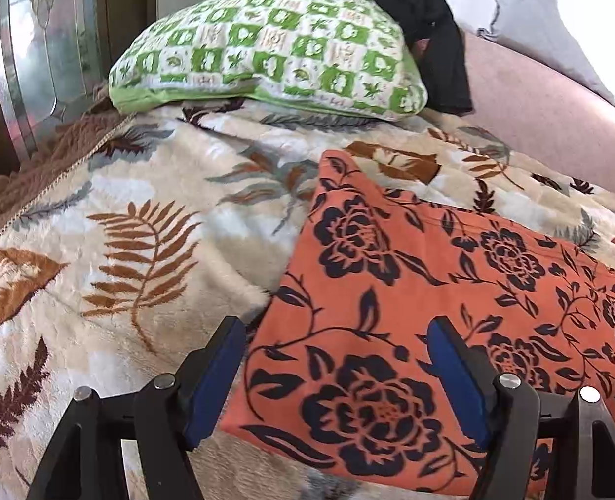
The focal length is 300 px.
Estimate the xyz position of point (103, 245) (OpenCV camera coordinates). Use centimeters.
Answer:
(-19.5, -0.2, 24.0)

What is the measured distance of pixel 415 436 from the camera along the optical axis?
0.129 m

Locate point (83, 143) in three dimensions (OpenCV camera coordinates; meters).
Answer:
(-0.360, -0.162, 0.359)

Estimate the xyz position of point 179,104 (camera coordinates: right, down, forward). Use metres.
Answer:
(-0.204, -0.223, 0.402)

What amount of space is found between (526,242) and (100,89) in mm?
749

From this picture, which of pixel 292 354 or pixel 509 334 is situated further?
pixel 509 334

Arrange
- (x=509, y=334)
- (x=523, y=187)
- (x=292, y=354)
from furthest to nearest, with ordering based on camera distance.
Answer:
(x=523, y=187), (x=509, y=334), (x=292, y=354)

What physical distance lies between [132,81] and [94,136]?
10.6cm

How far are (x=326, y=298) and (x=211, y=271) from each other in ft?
0.311

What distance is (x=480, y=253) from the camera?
9.59 inches

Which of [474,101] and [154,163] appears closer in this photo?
[154,163]

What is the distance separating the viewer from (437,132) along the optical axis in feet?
1.404

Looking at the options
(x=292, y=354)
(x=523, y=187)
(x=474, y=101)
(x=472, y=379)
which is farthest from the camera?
(x=474, y=101)

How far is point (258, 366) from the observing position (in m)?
0.155

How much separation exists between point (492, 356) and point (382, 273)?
97 millimetres

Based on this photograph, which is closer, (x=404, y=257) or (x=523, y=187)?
(x=404, y=257)

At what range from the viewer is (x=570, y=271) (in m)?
0.235

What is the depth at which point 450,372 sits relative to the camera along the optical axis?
8.2 centimetres

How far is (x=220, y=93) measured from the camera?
383 mm

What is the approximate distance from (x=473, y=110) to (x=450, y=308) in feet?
1.295

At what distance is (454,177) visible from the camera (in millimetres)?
338

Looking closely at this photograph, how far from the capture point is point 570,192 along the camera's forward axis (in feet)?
1.190

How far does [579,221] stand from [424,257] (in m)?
0.345
